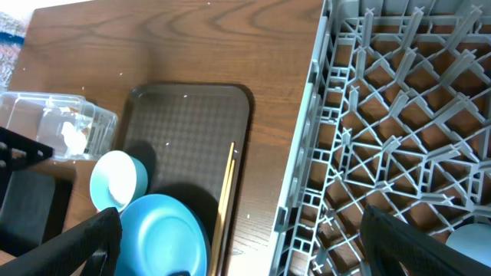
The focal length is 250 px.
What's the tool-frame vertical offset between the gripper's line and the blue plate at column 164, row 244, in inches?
11.7in down
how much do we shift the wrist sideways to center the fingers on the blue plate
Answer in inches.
5.7in to the left
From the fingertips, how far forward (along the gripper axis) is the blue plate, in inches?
10.1in
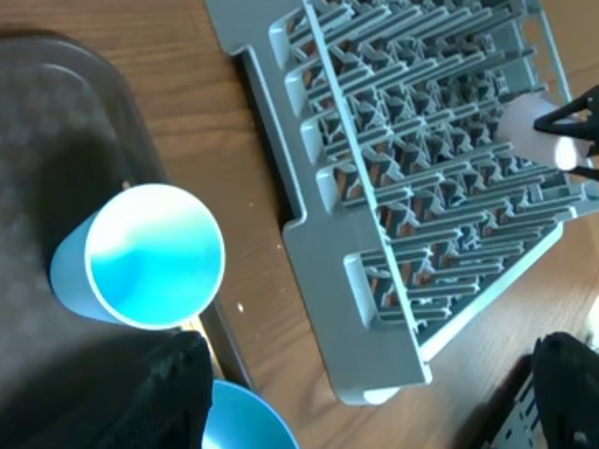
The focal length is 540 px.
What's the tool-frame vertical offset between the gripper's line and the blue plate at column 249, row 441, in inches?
9.8in down
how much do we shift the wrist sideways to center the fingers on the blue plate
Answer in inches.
3.4in to the left
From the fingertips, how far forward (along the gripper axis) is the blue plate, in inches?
6.8in
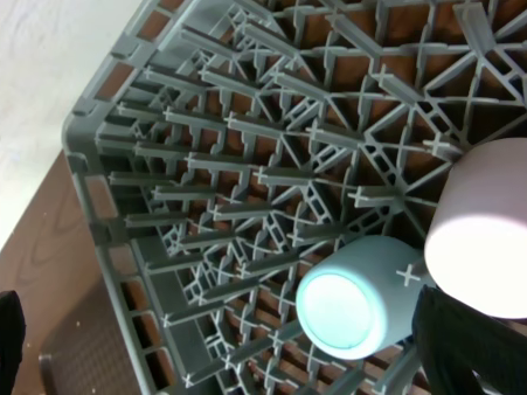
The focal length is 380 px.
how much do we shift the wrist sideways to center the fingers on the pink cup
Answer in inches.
5.1in to the right
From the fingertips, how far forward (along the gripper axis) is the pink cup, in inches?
2.8in
